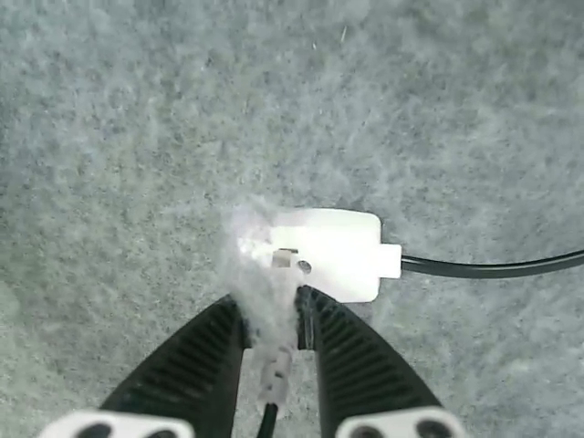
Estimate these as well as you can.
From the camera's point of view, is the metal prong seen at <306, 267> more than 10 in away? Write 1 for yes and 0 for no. 0
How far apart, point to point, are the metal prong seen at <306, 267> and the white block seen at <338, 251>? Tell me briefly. roughly 0.6 in
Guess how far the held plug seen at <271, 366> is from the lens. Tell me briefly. Maybe 4.6 in.
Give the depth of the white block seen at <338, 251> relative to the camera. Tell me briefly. Depth: 5.7 in.
